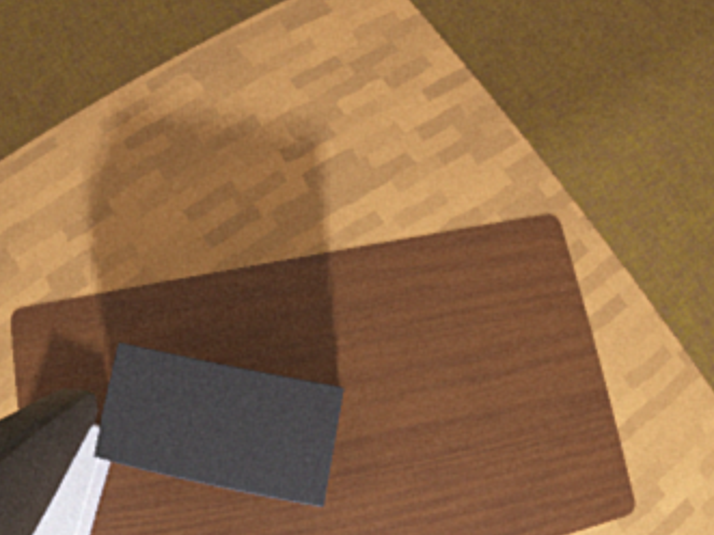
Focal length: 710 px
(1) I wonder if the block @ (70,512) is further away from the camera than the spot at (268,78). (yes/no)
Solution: No
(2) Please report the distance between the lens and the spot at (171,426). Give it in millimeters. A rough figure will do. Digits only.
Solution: 391
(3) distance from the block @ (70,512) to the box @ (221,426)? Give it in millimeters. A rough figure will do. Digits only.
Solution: 135
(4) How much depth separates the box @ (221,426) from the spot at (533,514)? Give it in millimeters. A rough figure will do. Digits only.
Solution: 69
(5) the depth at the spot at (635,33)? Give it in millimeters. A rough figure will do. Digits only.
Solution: 1703
